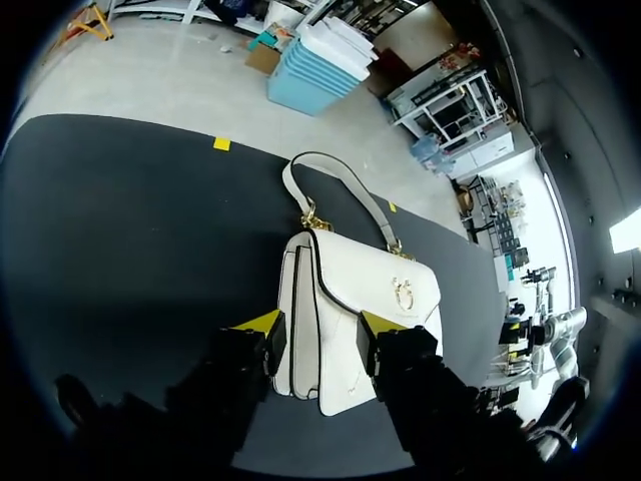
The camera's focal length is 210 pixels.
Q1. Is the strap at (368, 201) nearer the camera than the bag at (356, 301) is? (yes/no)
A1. No.

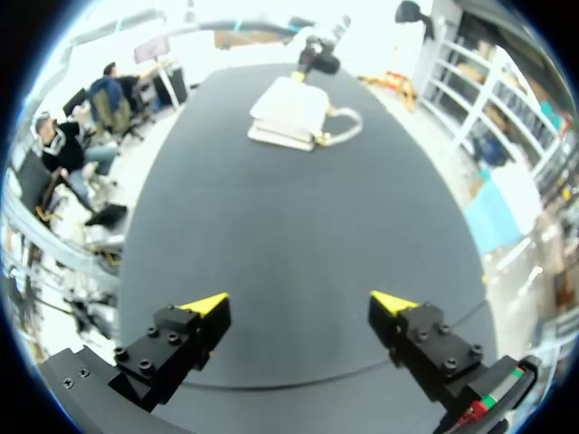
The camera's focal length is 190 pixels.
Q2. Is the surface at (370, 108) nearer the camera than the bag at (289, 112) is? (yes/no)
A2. No.

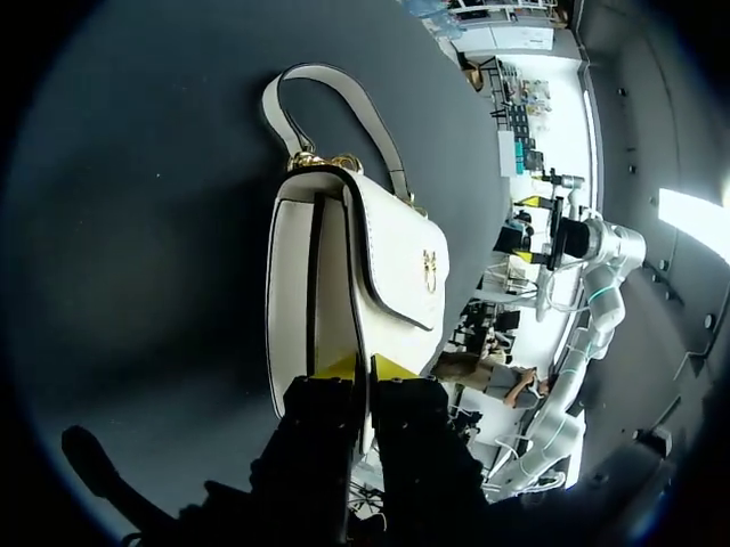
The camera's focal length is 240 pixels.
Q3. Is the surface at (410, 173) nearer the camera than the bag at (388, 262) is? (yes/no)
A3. No.

